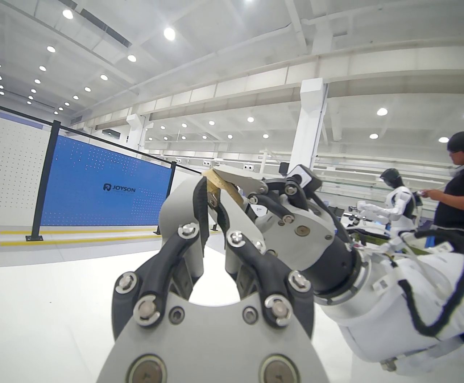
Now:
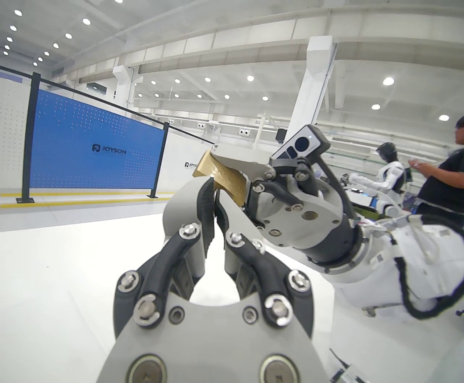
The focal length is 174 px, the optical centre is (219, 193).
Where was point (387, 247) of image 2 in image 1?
[389, 272]
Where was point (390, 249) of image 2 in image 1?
[392, 273]
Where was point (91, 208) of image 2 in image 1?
[97, 245]
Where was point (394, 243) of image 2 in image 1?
[395, 265]
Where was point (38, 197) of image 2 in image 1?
[48, 235]
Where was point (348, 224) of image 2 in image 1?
[344, 247]
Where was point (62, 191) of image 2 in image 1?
[71, 229]
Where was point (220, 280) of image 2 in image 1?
hidden
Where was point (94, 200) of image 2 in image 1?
[102, 237]
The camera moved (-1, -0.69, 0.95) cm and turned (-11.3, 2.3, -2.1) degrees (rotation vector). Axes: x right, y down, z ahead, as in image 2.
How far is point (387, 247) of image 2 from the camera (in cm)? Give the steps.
Same point in image 1: (389, 272)
Lens distortion: too large to triangulate
Depth ≈ 14.4 cm
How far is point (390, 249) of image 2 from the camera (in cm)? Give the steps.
Same point in image 1: (392, 273)
Lens distortion: too large to triangulate
Depth ≈ 14.4 cm
